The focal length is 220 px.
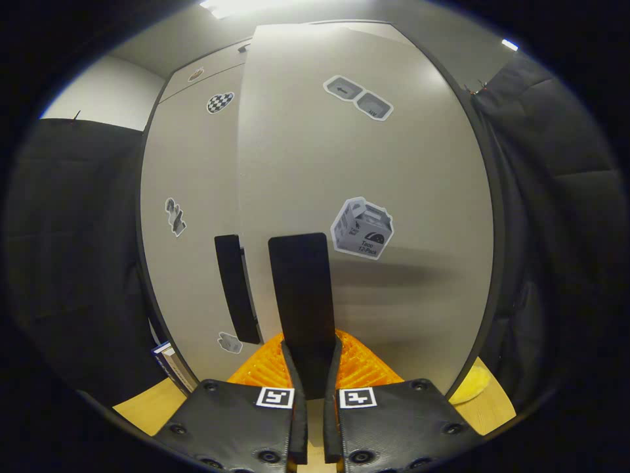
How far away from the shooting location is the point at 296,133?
17.2 cm

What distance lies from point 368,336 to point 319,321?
0.104 m

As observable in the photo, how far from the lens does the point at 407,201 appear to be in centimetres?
16.8

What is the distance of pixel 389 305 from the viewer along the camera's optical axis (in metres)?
0.186

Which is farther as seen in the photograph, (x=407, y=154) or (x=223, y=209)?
(x=223, y=209)

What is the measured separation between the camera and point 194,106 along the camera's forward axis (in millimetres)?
214

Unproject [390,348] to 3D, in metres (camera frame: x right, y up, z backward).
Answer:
(0.085, -0.141, -0.193)

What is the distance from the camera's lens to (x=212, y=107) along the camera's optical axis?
20.5 cm

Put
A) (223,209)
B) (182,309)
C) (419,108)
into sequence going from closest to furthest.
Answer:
(419,108) → (223,209) → (182,309)

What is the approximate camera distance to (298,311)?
0.125 m

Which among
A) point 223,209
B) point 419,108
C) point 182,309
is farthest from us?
point 182,309

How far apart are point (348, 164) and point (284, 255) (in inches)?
4.18

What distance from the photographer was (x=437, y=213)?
0.166 m

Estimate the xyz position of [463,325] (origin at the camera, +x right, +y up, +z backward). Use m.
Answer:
(0.175, -0.117, -0.181)

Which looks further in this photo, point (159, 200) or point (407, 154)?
point (159, 200)

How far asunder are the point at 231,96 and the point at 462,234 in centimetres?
31.6

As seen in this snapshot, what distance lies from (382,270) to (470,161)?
0.156 m

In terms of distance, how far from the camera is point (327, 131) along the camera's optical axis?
170mm

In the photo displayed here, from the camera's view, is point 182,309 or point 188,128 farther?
point 182,309

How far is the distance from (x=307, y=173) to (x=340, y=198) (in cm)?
3.8

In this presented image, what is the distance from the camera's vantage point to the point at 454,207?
16.4 cm

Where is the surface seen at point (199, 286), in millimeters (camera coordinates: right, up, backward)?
(-158, -76, -251)

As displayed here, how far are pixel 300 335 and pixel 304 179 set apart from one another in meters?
0.140
